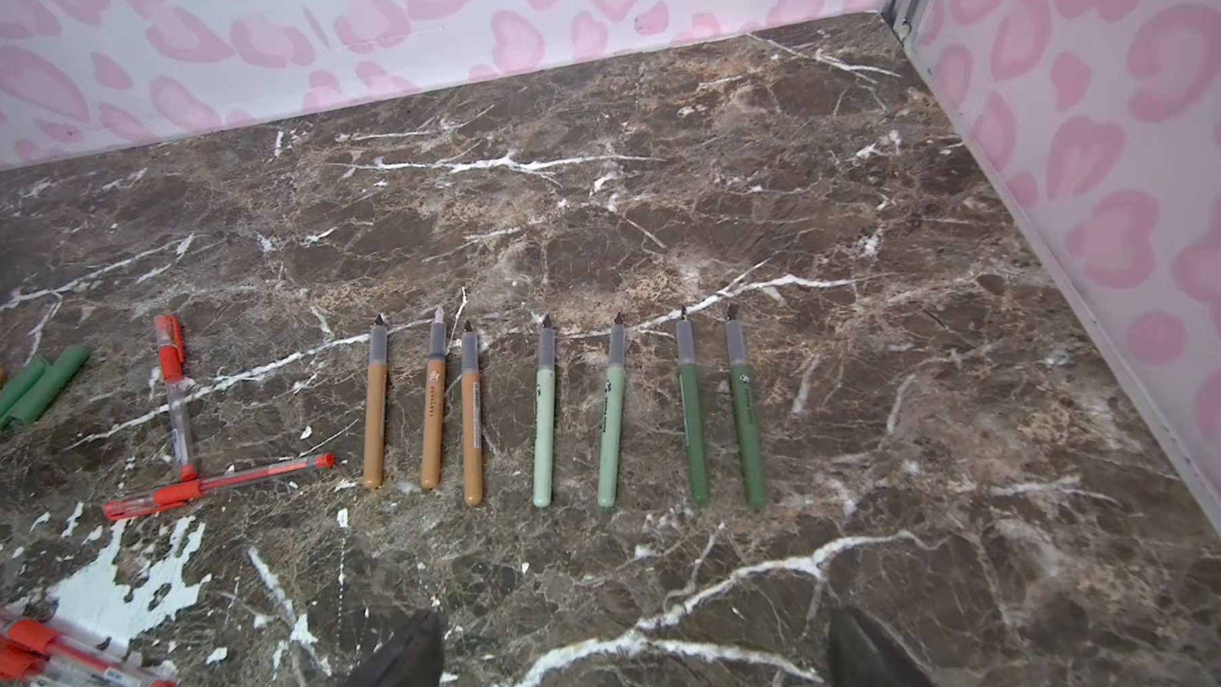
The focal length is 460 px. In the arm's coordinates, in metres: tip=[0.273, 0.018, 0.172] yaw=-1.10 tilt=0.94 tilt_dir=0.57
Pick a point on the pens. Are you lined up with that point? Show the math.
Pens: pixel (543, 437)
Going straight down, the gripper lands at: (679, 591)
Gap right in the picture ≈ -0.081 m
Gap up in the picture ≈ 0.077 m
Picture right, in the arm's axes = (cos(yaw), sin(yaw)) = (cos(-1.10), sin(-1.10)) = (0.454, -0.891)
Picture up, in the arm's axes = (-sin(yaw), cos(yaw)) = (0.891, 0.454)
Move = gap right × picture right + gap up × picture up = -0.081 × (0.454, -0.891) + 0.077 × (0.891, 0.454) = (0.032, 0.107) m
Goal = tip + move = (0.273, 0.018) + (0.032, 0.107) = (0.305, 0.125) m
Distance to move = √(0.032² + 0.107²) = 0.112 m
Lined up (within 0.02 m)? 0.112 ≥ 0.02, so no
